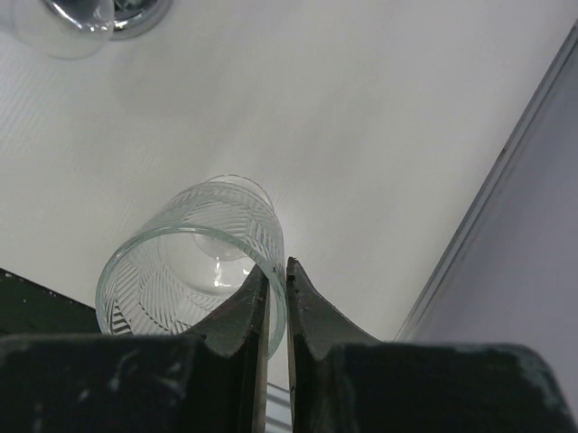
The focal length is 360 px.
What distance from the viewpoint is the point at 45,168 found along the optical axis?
1.238ft

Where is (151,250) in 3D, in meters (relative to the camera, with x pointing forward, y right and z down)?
(0.154, -0.060, 0.013)

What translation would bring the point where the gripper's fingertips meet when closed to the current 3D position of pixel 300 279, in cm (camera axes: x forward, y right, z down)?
(-3.2, 0.7, 0.0)

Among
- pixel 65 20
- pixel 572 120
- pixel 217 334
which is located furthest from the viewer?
pixel 572 120

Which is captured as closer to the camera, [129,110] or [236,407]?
[236,407]

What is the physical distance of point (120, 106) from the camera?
0.386m

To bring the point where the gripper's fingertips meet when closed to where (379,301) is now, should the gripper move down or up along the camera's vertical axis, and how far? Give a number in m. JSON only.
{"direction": "down", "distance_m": 0.093}

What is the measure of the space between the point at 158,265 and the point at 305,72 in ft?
1.114

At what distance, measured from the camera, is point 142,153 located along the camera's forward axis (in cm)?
39.6

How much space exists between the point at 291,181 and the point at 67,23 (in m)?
0.291

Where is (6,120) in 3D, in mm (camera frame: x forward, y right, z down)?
(364, -294, -103)

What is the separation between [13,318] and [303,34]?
1.513ft

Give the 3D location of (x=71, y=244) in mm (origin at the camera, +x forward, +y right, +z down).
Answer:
(392, -243, 27)

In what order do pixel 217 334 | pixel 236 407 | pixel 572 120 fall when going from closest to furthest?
pixel 236 407
pixel 217 334
pixel 572 120

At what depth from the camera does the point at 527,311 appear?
0.421 m

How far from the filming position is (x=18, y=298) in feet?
1.261

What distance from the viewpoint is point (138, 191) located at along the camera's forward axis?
401 mm

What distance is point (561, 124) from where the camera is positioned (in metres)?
0.505

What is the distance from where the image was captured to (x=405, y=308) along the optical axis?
0.496m

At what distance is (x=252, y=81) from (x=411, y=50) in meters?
0.210

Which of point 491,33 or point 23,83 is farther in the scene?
point 491,33

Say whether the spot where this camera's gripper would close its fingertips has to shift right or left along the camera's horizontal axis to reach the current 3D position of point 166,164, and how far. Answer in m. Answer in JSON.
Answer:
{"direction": "left", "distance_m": 0.136}

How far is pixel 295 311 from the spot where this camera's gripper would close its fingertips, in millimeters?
57

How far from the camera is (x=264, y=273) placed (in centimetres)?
12.1

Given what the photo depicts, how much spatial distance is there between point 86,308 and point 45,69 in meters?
0.263

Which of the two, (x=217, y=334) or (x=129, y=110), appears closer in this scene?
(x=217, y=334)

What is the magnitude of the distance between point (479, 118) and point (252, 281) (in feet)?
1.594
